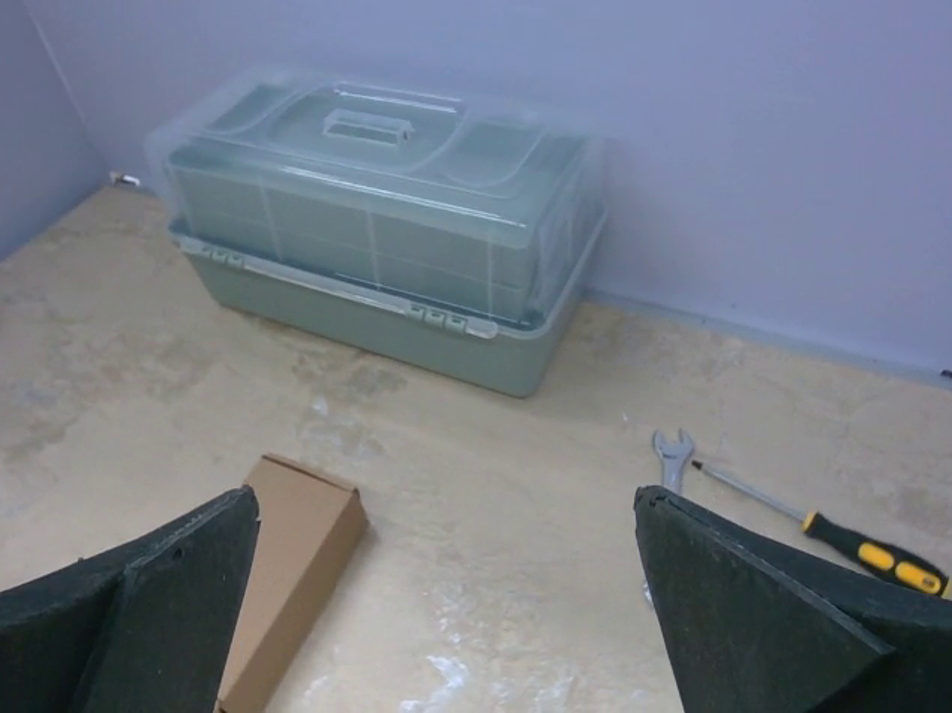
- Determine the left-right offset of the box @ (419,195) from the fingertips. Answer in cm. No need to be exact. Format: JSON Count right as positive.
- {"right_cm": -3}
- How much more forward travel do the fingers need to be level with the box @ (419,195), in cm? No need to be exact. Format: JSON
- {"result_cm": 37}
